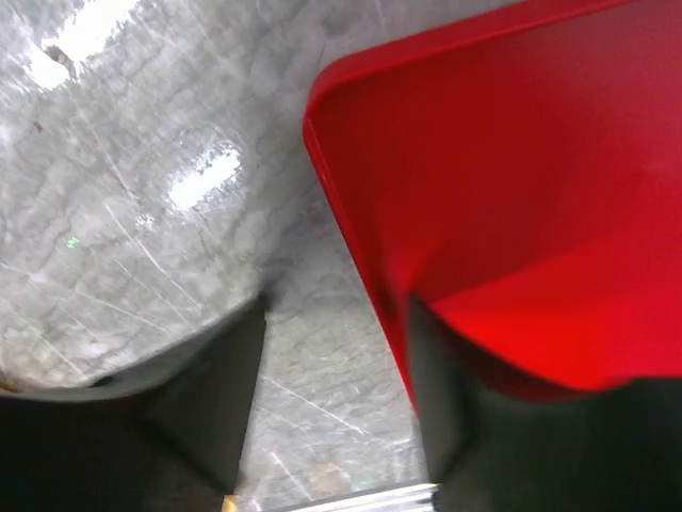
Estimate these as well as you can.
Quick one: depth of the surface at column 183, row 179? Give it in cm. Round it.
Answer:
about 11 centimeters
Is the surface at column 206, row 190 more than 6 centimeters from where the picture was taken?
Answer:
yes
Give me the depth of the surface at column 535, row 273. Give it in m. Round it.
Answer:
about 0.14 meters
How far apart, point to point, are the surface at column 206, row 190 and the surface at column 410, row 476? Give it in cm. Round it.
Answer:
about 24 centimeters
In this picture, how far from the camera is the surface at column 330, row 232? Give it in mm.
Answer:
about 126 millimeters
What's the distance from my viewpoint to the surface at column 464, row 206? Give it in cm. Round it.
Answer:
about 12 centimeters
